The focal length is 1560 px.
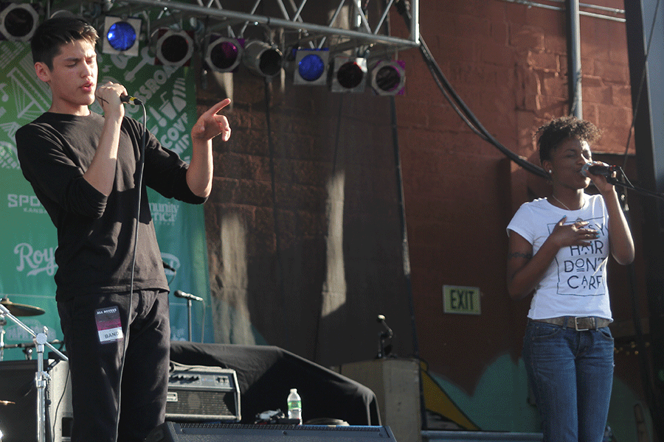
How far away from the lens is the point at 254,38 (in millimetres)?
9925

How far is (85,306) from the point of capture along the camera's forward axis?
324 centimetres

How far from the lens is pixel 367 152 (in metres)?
10.3

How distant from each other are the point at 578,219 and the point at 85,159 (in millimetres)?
2052

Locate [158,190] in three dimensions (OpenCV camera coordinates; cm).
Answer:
(-42, -8, 381)

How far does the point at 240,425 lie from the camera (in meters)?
3.43

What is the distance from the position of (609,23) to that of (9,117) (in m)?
5.69

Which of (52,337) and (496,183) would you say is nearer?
(52,337)

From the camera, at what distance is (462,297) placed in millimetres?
11216

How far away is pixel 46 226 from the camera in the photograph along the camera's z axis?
28.6 ft

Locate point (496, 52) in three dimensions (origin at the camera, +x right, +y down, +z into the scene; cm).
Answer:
(125, -129, 1189)

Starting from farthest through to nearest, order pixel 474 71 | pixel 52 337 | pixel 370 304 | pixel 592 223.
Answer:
pixel 474 71 → pixel 370 304 → pixel 52 337 → pixel 592 223

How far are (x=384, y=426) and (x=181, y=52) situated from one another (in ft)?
19.0

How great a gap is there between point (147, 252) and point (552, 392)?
1.59 meters

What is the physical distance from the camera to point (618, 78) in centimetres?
1256

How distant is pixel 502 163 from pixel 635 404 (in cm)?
207

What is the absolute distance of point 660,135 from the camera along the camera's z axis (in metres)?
8.30

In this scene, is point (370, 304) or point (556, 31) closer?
point (370, 304)

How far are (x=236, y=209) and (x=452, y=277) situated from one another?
227cm

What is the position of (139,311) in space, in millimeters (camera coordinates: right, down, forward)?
(-412, 196, 3337)

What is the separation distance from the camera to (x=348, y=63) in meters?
9.65

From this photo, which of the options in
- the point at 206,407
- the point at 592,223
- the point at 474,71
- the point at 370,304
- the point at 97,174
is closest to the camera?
the point at 97,174
